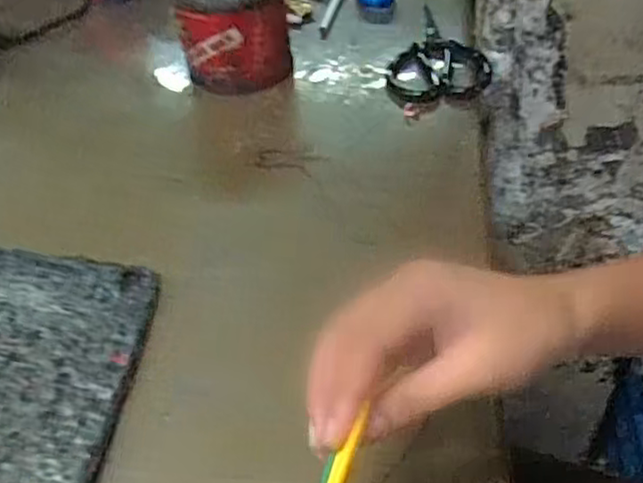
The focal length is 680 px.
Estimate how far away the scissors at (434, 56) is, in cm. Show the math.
Opposite edges: (426, 5), (408, 116)
Actual size parallel to the image plane: about 11.5 cm
Apparent size = sqrt((426 - 408)^2 + (116 - 5)^2) = 112 px
Depth = focal length * actual size / apparent size = 680 * 11.5 / 112 = 69.8 cm
